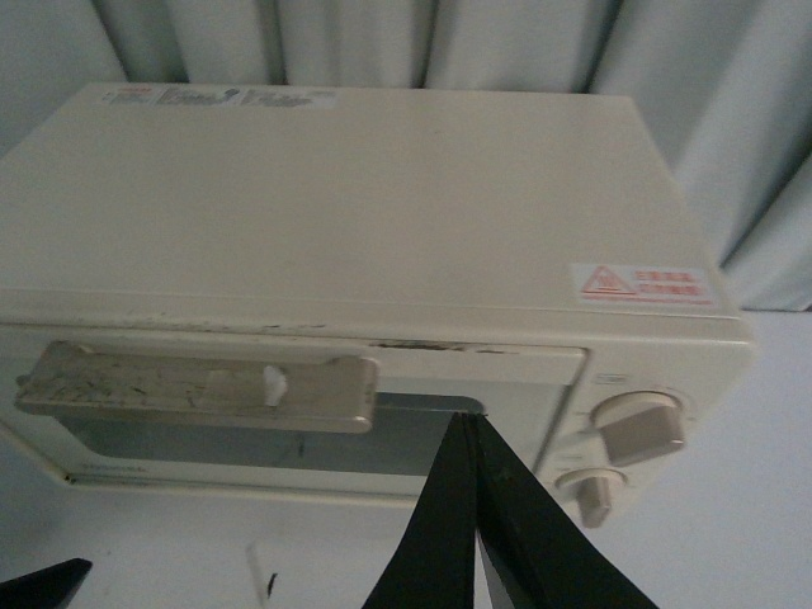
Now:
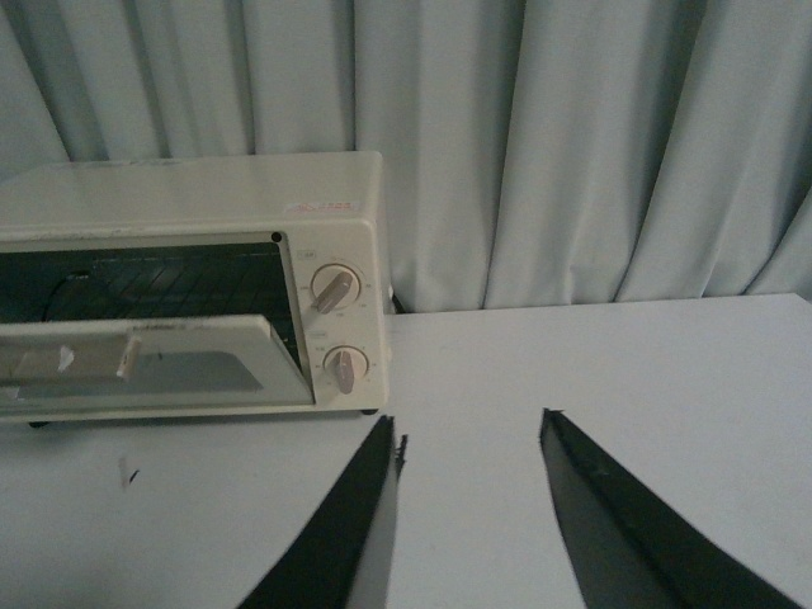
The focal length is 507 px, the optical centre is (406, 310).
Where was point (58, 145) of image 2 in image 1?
[106, 50]
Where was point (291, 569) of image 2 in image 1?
on the gripper
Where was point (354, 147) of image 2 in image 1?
[589, 87]
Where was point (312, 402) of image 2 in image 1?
hidden
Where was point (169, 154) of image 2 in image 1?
[285, 76]
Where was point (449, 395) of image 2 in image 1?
[683, 479]
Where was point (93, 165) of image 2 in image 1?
[168, 96]
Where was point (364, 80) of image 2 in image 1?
out of view
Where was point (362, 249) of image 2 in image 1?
[713, 377]
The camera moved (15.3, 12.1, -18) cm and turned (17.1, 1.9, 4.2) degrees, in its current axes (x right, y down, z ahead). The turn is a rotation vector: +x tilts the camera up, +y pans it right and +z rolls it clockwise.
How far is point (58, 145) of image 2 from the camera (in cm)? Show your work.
Same point in image 1: (106, 50)
Lens distortion: small
Without the rotation = (106, 50) rotated by (-17.1, -1.9, -4.2) degrees = (100, 238)
Disparity in y = 238 - 145 = 93 px
Pixels from centre = 238 - 310 = -72 px
Depth = (focal length * move down - pixels from centre * move ahead) / disparity = (507 * 12.1 - (-72) * (-18)) / 93 = (6134.7 - 1296) / 93 = 4838.7 / 93 = 52.0 cm
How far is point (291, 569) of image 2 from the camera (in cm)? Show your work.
Same point in image 1: it moves with the camera, so can't triangulate
Depth: about 6.3 cm
